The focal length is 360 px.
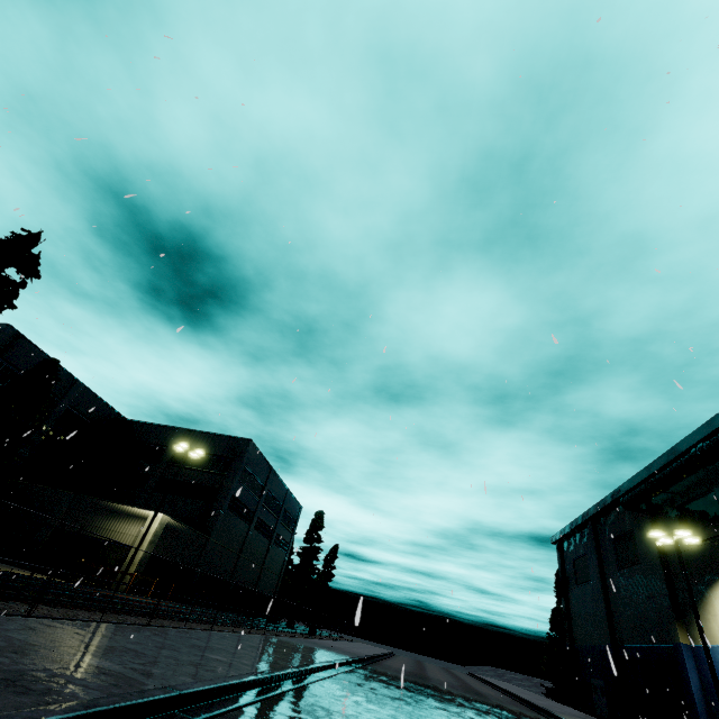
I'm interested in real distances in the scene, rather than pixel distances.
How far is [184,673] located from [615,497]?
118ft

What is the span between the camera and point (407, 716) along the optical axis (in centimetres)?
1043

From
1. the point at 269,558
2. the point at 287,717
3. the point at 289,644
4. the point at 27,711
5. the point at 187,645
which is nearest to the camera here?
the point at 27,711

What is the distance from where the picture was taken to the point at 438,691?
19.3m

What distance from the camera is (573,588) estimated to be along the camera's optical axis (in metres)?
39.9

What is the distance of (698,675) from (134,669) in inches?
1260

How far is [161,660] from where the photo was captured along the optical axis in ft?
25.4

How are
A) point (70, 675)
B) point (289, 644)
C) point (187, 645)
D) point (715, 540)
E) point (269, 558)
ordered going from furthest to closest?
point (269, 558) → point (715, 540) → point (289, 644) → point (187, 645) → point (70, 675)

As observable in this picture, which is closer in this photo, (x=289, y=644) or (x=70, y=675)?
(x=70, y=675)

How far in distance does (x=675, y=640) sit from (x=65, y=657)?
109 feet

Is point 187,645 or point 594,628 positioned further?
point 594,628

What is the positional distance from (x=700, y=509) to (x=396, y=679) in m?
21.7

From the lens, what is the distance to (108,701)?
450 cm

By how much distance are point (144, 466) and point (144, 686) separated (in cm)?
3872

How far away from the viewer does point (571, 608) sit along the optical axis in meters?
39.9

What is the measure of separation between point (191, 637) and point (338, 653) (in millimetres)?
14790

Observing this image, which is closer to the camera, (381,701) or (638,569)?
(381,701)

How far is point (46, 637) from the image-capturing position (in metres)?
7.04

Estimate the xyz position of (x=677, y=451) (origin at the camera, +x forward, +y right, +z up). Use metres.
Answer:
(24.14, 21.39, -6.15)

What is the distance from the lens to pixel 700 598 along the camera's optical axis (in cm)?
2225

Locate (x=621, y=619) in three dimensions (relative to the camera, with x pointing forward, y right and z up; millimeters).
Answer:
(30234, 22062, -21873)

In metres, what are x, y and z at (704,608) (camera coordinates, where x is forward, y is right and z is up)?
(21.83, 20.98, -15.11)

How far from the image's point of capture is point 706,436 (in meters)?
21.9
